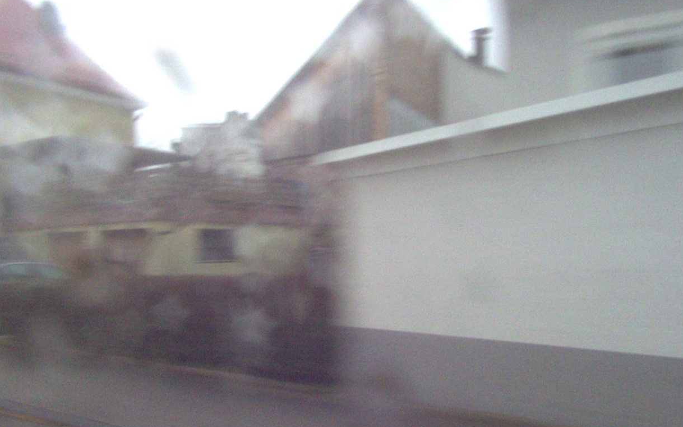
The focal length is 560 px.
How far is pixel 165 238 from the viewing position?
1223cm

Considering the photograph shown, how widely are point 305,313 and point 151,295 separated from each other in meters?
2.35

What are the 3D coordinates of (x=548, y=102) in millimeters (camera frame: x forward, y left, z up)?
(4365, -1503, 782)

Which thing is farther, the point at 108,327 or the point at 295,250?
the point at 295,250

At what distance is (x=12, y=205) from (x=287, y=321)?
1562 centimetres

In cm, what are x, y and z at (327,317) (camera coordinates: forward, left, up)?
(534, 15, -98)

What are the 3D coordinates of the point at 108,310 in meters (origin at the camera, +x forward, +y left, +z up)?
(7.25, 3.16, -1.28)

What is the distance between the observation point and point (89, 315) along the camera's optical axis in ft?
24.5

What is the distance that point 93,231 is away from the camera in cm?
1373

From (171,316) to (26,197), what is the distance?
13265mm

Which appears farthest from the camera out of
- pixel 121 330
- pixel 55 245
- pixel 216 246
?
pixel 55 245

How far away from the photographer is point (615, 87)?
4128 mm

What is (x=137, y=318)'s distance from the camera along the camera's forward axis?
269 inches

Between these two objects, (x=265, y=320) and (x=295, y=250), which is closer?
(x=265, y=320)

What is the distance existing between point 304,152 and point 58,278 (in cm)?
1562

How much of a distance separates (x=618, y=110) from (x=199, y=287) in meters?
4.44

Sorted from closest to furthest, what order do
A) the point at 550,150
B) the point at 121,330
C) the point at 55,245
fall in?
the point at 550,150 → the point at 121,330 → the point at 55,245

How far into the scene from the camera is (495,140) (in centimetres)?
462

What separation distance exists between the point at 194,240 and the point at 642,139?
10.5 metres

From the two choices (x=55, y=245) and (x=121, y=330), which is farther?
(x=55, y=245)

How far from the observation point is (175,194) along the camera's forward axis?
10413 mm

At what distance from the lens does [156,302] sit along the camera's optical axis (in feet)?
21.6

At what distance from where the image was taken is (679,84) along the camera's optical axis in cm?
394
